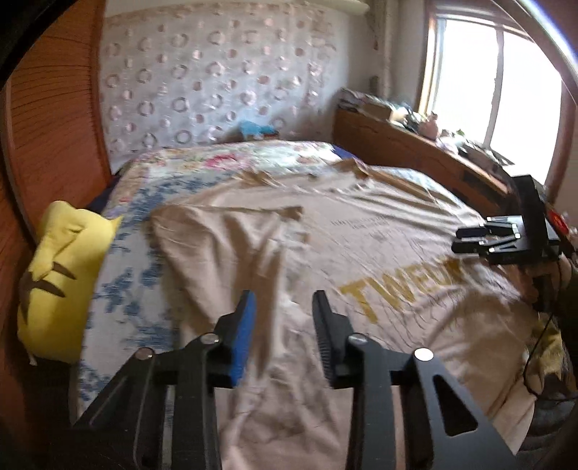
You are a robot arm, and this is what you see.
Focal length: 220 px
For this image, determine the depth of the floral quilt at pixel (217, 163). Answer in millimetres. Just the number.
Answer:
1106
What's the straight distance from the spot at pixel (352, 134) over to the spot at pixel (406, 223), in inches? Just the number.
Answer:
78
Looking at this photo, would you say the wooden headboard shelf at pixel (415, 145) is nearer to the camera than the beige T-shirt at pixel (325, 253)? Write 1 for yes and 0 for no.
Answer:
0
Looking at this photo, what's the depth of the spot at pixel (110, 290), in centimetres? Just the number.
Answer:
16
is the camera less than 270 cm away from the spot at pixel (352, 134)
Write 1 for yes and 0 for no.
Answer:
1
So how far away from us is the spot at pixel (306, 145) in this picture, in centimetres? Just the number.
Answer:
148
